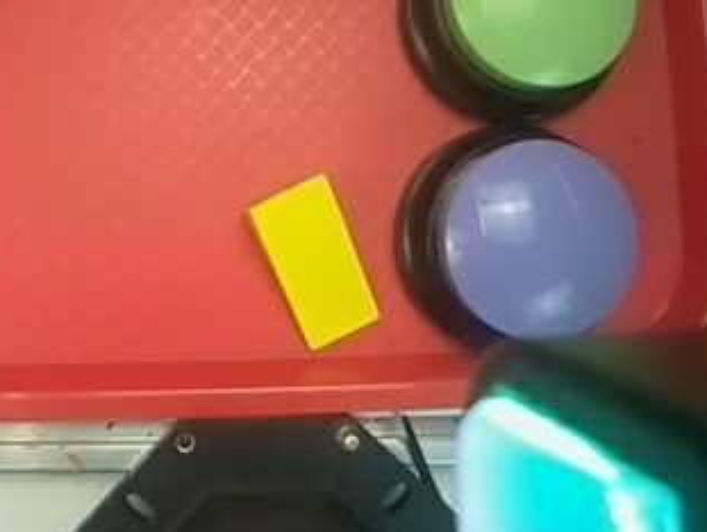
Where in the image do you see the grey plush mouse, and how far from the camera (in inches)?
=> Grey plush mouse not visible.
Locate the red tray with one point.
=> (189, 383)
What is the distance between the camera and the spot at (503, 210)? Roughly is fine.
=> 11 inches.
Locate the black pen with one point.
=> No black pen in view.
